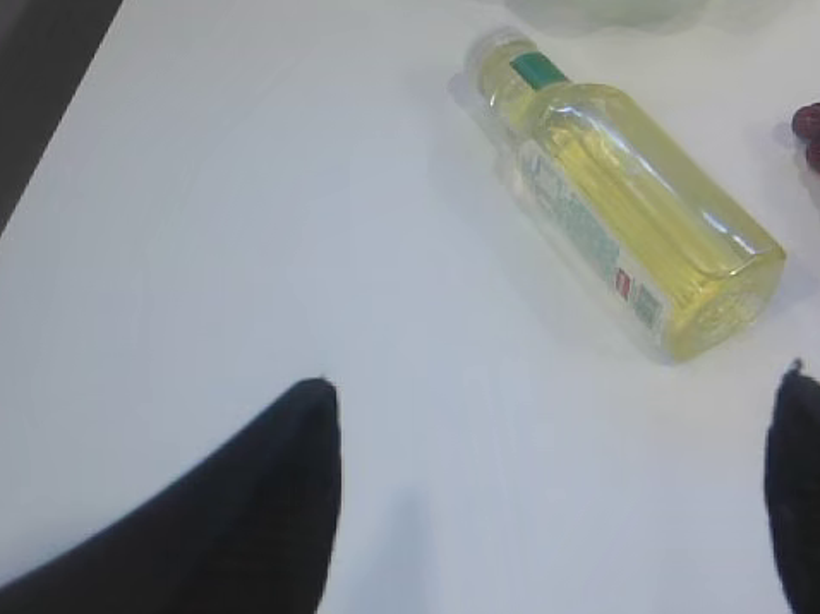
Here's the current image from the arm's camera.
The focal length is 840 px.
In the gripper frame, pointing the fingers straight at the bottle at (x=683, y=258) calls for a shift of 59 mm to the right and 74 mm down.
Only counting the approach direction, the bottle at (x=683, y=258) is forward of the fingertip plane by 227 mm.
